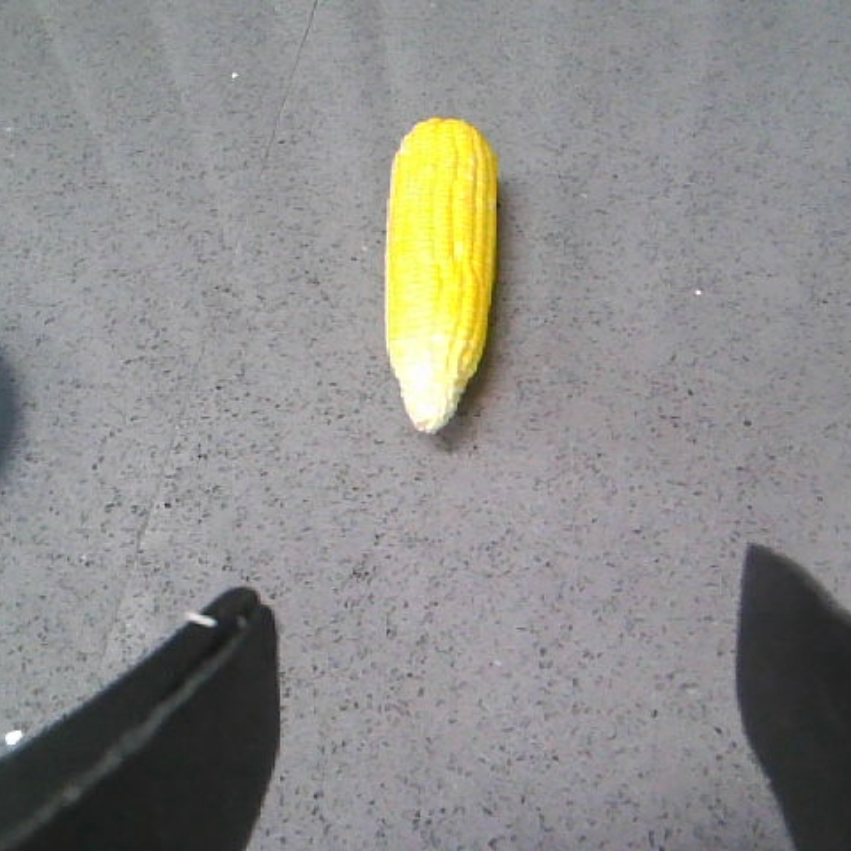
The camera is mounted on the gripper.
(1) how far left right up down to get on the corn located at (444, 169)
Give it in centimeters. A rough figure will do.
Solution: Correction is 3cm left and 3cm up.
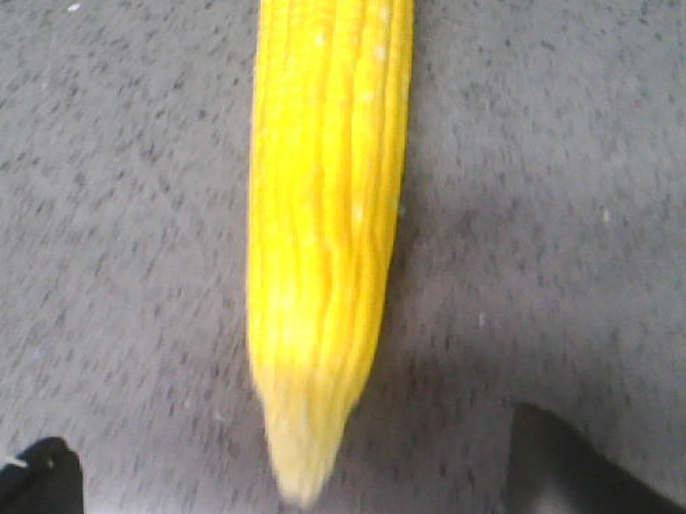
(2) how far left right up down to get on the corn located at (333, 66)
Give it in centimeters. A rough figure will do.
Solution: Correction is 1cm right and 6cm up.
